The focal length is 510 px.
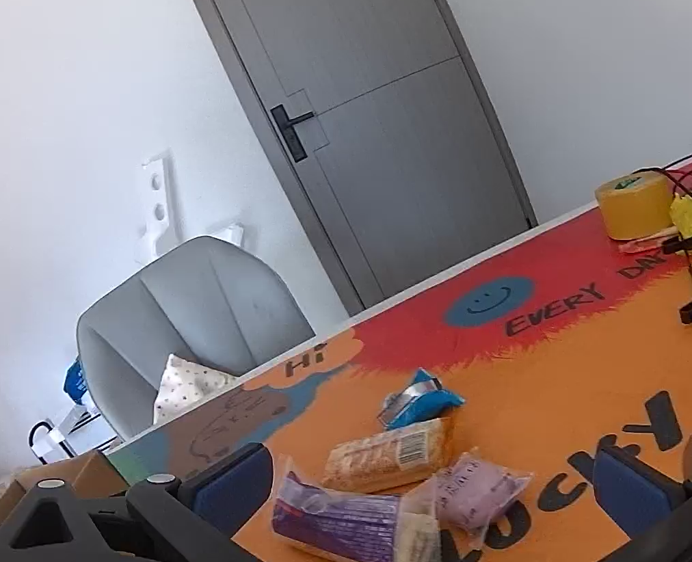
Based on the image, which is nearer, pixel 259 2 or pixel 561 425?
pixel 561 425

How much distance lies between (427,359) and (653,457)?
0.227 m

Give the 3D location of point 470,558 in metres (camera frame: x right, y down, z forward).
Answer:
(0.057, 0.135, 0.217)

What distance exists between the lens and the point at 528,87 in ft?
4.560

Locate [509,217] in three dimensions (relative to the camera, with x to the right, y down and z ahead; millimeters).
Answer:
(627, -253, 1909)

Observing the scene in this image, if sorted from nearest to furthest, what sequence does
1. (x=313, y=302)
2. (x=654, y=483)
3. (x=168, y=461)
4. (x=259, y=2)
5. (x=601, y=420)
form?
(x=654, y=483)
(x=601, y=420)
(x=168, y=461)
(x=259, y=2)
(x=313, y=302)

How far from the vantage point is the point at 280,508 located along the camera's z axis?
0.915ft

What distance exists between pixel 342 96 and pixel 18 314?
162.4 centimetres

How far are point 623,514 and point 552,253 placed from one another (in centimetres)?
43.2

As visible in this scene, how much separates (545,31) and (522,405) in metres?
1.139

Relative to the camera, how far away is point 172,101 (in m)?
1.727

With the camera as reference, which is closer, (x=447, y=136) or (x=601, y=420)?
(x=601, y=420)

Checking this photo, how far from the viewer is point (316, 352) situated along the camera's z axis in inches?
21.57

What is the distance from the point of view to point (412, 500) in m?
0.230

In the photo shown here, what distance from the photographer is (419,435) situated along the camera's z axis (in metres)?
0.289

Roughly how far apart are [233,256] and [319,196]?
2.976 feet

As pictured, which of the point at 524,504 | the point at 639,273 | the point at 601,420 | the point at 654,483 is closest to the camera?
the point at 654,483

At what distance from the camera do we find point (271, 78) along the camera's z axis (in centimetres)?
172.7

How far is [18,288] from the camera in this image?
6.166 ft

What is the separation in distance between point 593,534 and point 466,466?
0.077m

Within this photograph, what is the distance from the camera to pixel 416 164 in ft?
6.025

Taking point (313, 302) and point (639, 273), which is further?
point (313, 302)

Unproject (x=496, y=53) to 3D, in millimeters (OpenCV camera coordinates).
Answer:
(457, -748, 1492)
